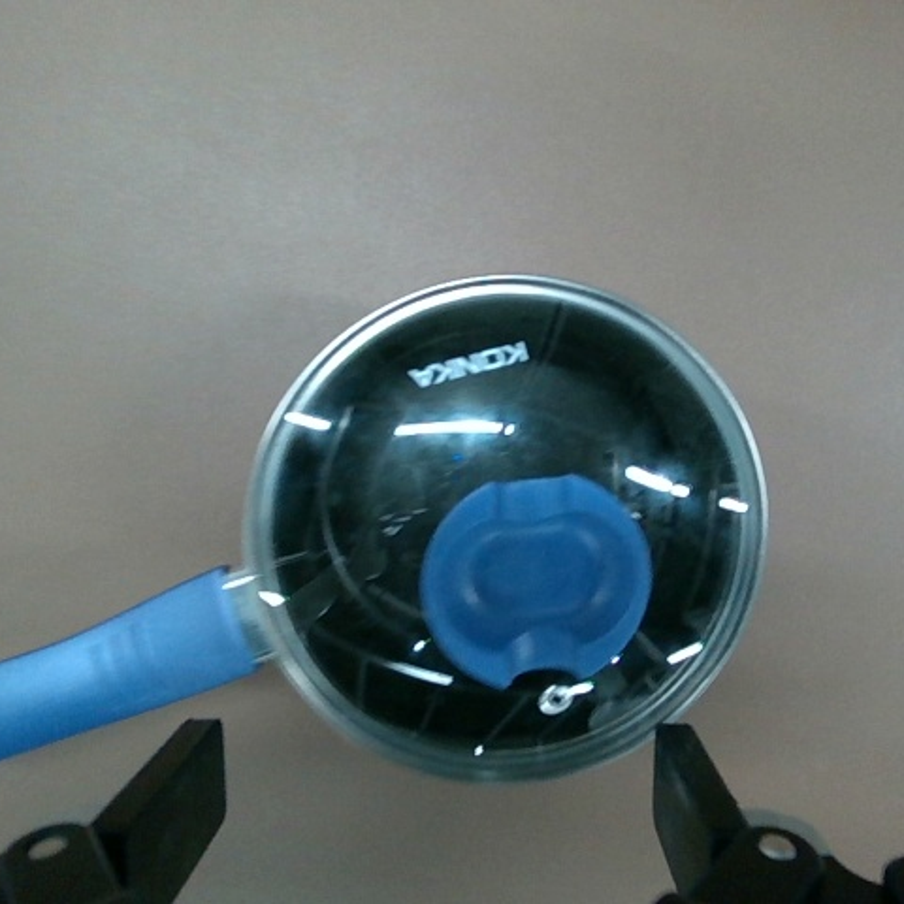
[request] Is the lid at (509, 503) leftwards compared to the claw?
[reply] No
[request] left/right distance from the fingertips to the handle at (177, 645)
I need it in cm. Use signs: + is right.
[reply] -9.2
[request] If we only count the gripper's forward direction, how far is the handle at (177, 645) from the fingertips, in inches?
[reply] 2.9
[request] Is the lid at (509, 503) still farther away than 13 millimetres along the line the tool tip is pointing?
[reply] Yes
